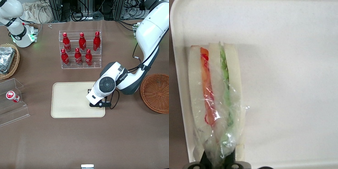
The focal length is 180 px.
1. What's the range from the camera to the spot at pixel (337, 105)? [centimeters] Just the number.
27.3
2. So which is further, the tray seen at (315, 75) or the sandwich seen at (214, 103)?
tray
3. The spot at pixel (191, 68) — depth? [centimeters] Just the number.
15.3
